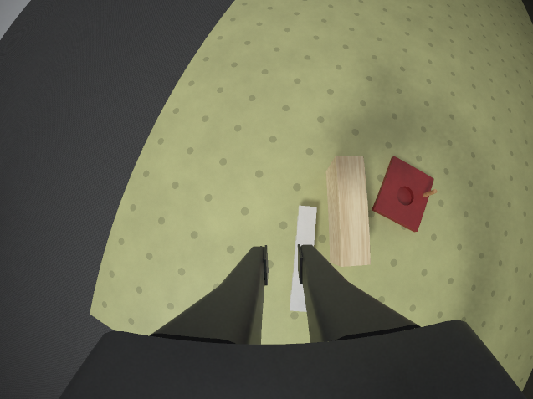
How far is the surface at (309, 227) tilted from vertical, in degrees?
90
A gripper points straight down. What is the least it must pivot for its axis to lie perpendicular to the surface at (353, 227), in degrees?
0
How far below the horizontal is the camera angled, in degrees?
80
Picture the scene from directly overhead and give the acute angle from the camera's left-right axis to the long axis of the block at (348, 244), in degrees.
89
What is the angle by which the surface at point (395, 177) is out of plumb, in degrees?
90
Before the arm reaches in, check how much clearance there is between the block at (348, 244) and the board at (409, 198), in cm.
3
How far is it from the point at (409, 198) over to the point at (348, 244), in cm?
14
